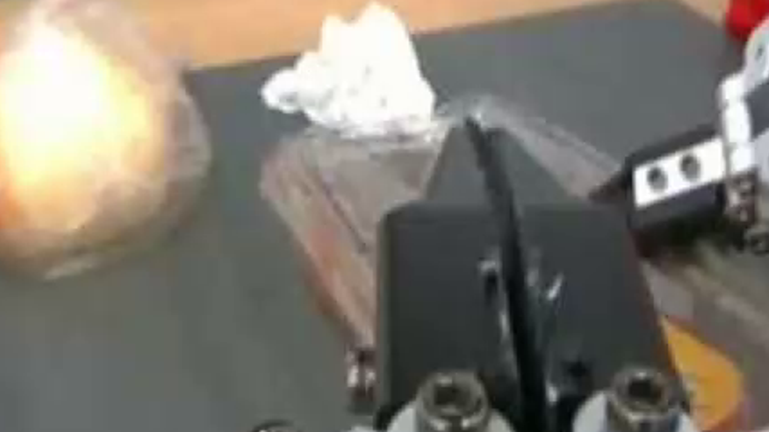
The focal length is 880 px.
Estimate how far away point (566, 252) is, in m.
0.12
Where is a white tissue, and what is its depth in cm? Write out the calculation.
Pixel: (357, 83)
Edges: (276, 109), (417, 54)
Apparent size = sqrt((417 - 276)^2 + (109 - 54)^2) = 151 px
Actual size: about 7.3 cm
Distance from the camera = focal length * actual size / apparent size = 880 * 7.3 / 151 = 42.5 cm
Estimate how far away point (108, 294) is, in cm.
31.2
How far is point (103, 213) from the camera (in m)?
0.32
